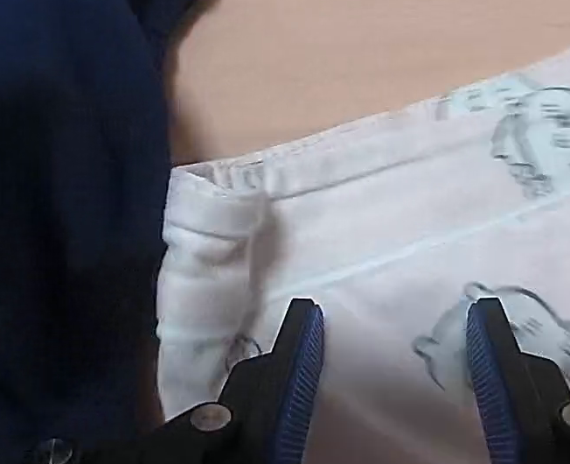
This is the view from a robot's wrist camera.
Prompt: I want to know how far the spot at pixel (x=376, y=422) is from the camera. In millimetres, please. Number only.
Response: 124

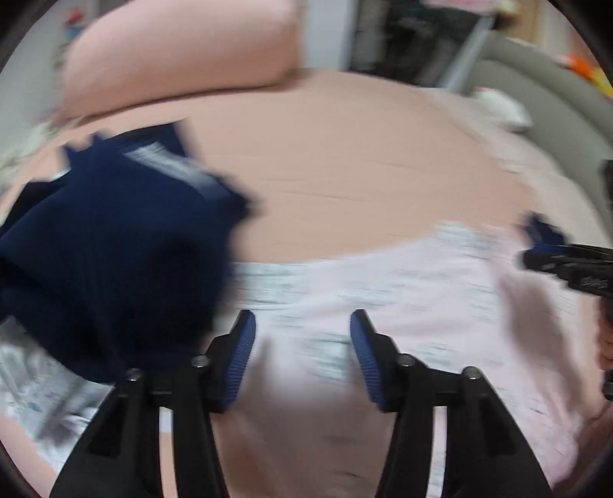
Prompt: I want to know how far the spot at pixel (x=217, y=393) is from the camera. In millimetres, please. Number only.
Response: 65

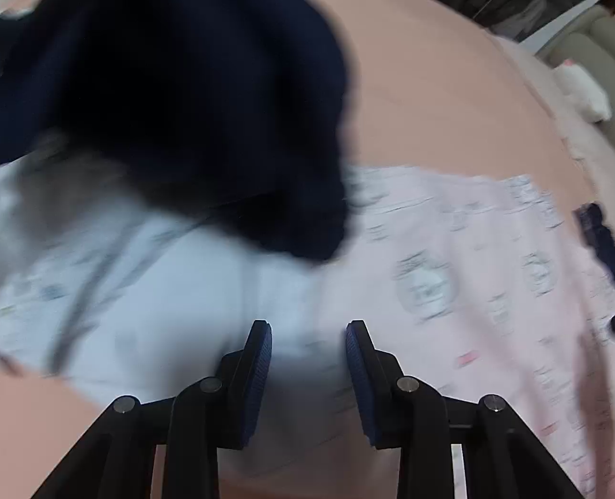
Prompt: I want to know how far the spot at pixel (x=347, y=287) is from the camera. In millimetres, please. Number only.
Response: 149

